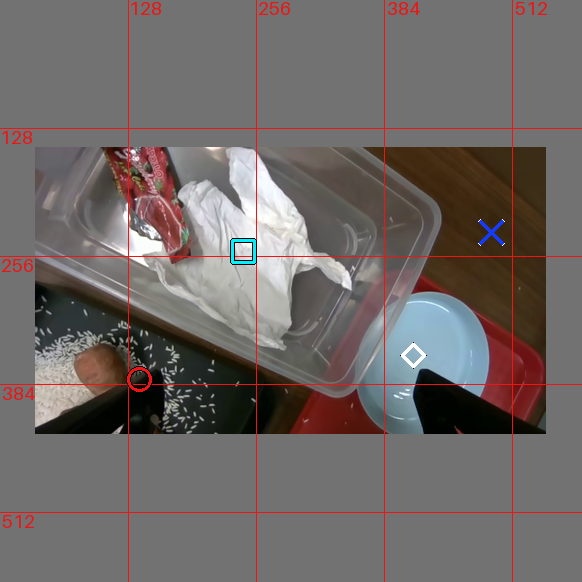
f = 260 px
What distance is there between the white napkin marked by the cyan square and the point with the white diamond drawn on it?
The distance is about 0.249 m.

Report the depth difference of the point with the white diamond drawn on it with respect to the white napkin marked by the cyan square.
By about 0.062 m.

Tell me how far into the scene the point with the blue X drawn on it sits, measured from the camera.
Looks like 0.351 m.

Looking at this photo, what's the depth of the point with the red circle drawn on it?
It's 0.082 m away.

